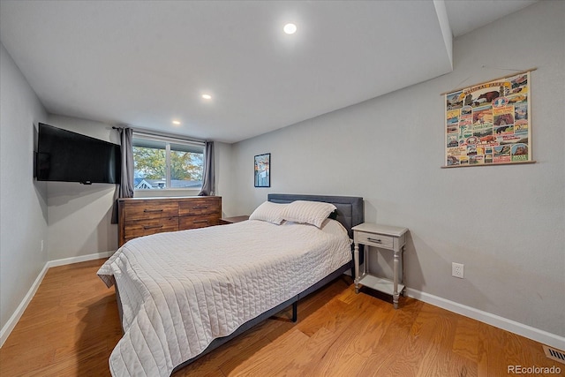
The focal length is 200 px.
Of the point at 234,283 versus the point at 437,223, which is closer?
the point at 234,283

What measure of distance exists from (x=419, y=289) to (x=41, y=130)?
14.6 feet

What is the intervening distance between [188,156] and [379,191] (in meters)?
3.81

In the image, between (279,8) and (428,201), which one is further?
(428,201)

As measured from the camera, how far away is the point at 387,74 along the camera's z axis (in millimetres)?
1952

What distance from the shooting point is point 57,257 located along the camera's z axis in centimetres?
307

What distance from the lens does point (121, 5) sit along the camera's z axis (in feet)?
3.94

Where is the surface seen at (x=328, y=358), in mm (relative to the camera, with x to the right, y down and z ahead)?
(321, 1178, 1410)

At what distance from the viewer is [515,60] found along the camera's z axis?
1608 mm

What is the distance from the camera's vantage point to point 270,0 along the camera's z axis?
1.18 metres

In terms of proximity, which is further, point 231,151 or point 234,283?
point 231,151

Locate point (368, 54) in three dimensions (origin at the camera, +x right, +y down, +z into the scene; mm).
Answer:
(699, -1089, 1655)

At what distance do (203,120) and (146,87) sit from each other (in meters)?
1.08

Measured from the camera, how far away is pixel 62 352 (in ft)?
4.80

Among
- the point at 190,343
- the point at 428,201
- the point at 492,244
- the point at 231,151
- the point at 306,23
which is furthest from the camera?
the point at 231,151

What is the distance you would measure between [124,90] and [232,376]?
9.30 ft

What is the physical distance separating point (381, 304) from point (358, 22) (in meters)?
2.42

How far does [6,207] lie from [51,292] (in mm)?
1211

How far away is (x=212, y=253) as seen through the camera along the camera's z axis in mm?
1698

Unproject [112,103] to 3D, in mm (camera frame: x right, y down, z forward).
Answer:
(-2165, -1080, 2598)

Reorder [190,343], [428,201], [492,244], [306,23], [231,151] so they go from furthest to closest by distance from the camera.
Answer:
[231,151]
[428,201]
[492,244]
[306,23]
[190,343]

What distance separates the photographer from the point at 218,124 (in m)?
3.42

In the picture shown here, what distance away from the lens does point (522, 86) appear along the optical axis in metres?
1.58
